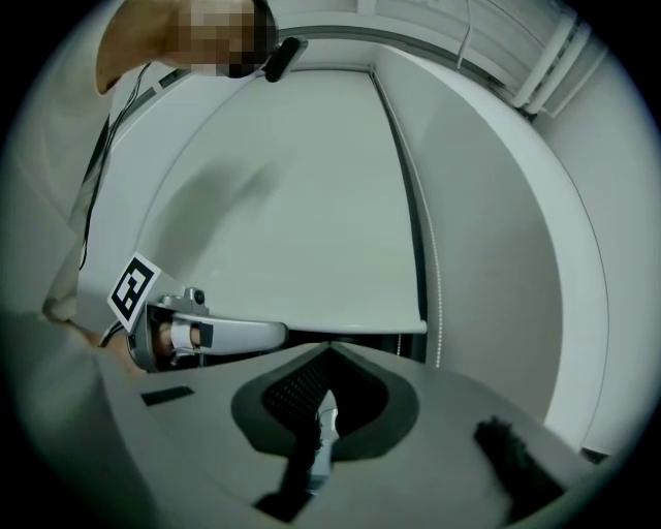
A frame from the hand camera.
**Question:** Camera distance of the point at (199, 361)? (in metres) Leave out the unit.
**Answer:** 0.125

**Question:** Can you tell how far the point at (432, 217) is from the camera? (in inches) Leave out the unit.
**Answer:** 10.3

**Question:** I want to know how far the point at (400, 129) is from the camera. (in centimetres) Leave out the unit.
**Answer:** 37.8

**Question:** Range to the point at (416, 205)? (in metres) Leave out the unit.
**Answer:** 0.316

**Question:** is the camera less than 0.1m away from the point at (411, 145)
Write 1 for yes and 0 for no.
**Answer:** 0

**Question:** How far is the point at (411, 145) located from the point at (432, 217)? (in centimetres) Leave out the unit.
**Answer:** 23.2

